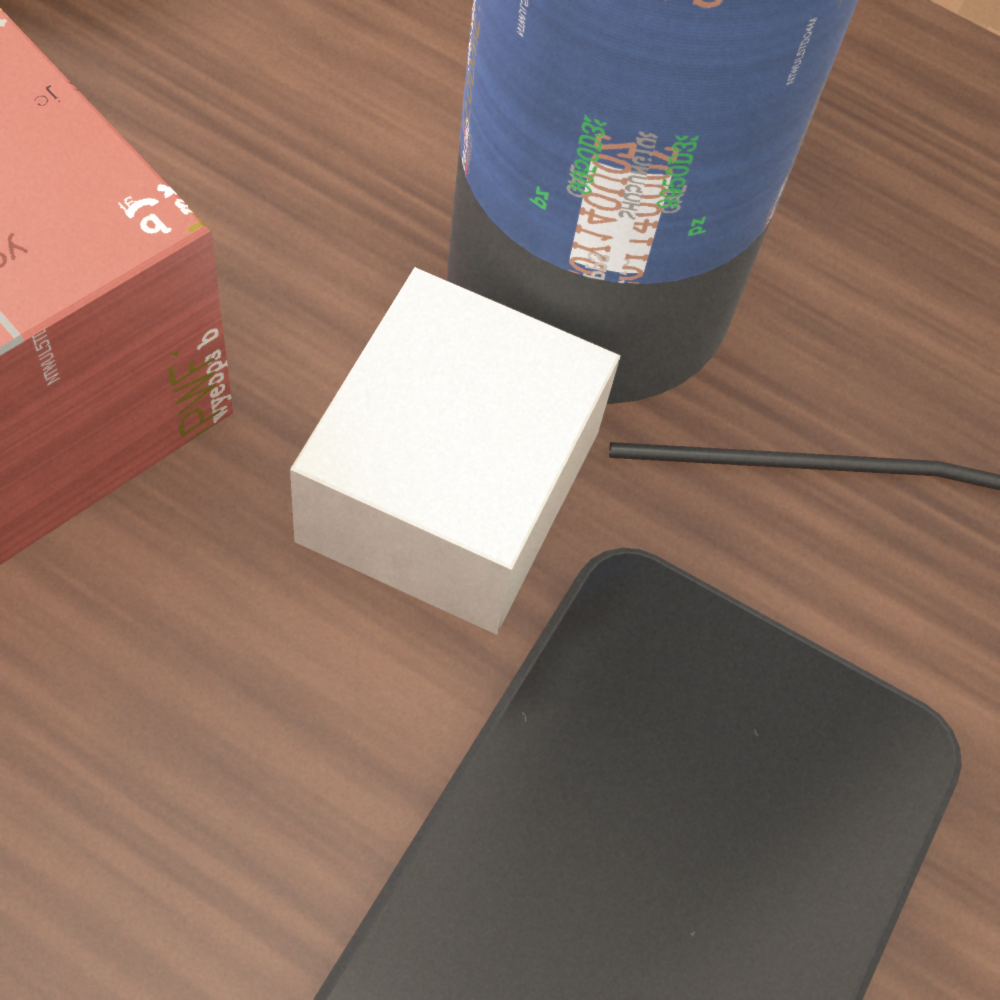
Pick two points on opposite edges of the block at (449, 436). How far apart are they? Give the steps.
Actual size: about 5.5 cm
Edge pixels: (383, 582), (509, 308)
Size in the image = sqrt((509 - 383)^2 + (582 - 308)^2) = 302 px
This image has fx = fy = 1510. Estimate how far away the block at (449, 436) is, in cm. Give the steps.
Distance = focal length * actual size / size in the image = 1510 * 5.5 / 302 = 27.5 cm
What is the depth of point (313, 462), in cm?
25.5
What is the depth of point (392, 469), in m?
0.255
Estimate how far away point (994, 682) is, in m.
0.278
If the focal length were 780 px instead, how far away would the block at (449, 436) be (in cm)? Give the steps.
Distance = focal length * actual size / size in the image = 780 * 5.5 / 302 = 14.2 cm
